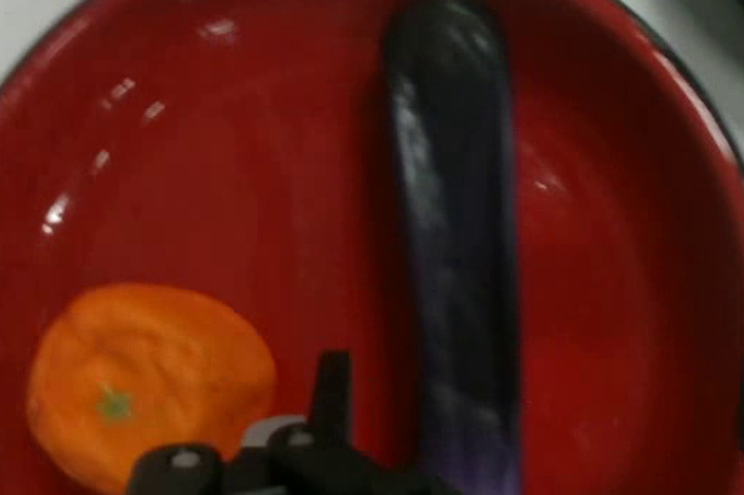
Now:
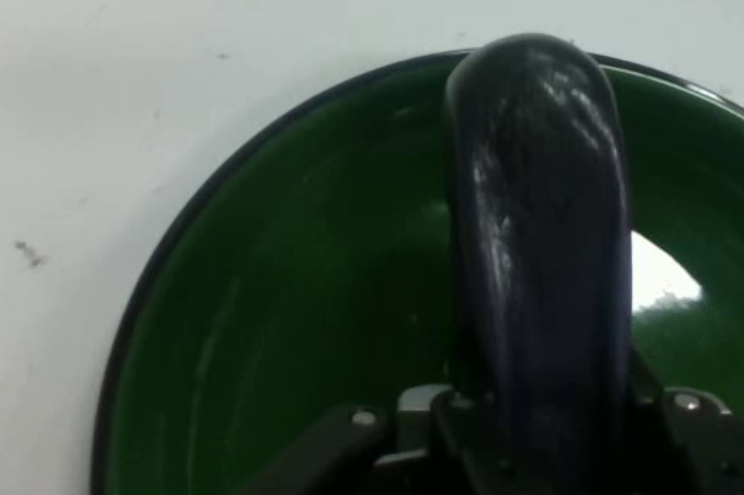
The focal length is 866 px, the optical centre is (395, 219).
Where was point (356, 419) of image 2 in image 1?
on the gripper
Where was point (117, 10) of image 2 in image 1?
out of view
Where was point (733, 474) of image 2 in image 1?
on the gripper
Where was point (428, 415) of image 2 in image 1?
on the gripper
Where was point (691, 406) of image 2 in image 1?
on the gripper
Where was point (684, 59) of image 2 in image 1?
out of view
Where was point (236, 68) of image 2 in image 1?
out of view
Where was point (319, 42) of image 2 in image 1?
out of view
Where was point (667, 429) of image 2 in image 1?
on the gripper
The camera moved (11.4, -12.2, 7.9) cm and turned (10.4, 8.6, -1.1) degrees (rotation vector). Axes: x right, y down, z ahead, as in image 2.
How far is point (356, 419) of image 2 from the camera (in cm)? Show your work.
Match in image 1: it moves with the camera, so can't triangulate
Depth ≈ 13.5 cm
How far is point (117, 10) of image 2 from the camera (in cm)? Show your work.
Match in image 1: out of view, so can't triangulate
Depth ≈ 29.2 cm
